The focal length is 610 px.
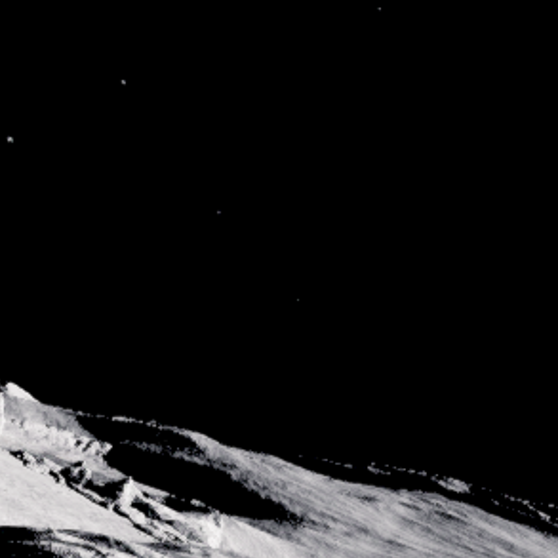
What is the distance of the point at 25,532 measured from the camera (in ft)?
25.5

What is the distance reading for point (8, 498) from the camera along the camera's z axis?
1190cm

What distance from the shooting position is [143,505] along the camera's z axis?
51090 millimetres

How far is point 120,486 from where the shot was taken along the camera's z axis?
4328 cm

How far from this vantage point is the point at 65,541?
23.8 ft
